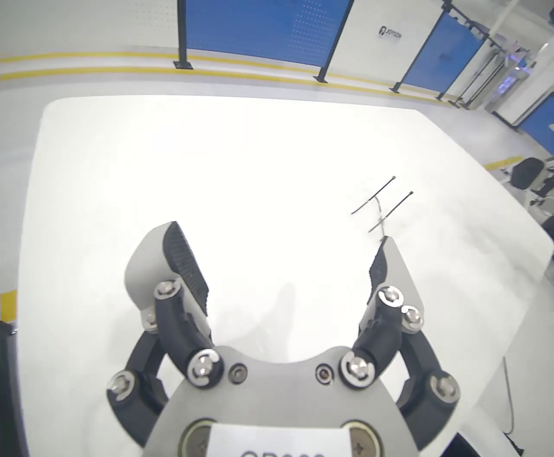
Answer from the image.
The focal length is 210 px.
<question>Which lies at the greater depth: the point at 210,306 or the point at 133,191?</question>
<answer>the point at 133,191</answer>
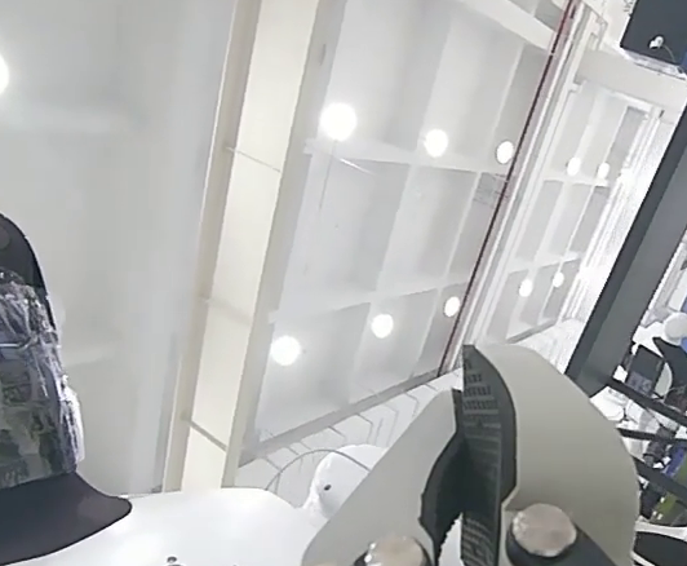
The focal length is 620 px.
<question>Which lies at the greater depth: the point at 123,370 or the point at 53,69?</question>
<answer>the point at 123,370</answer>
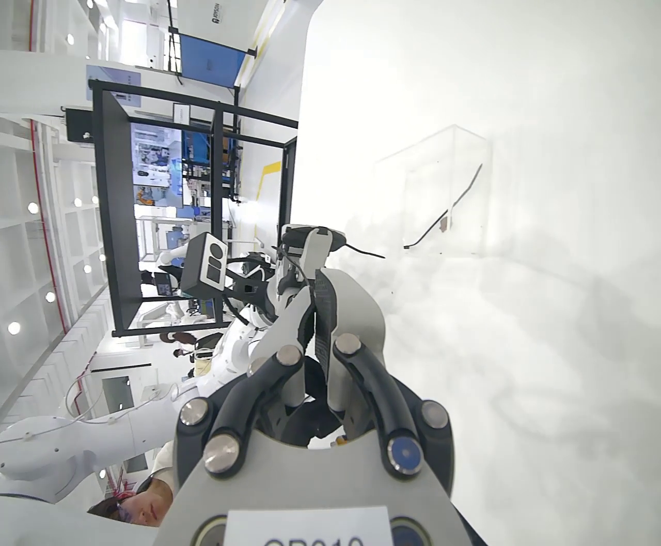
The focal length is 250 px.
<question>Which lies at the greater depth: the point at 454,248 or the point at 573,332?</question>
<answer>the point at 454,248</answer>
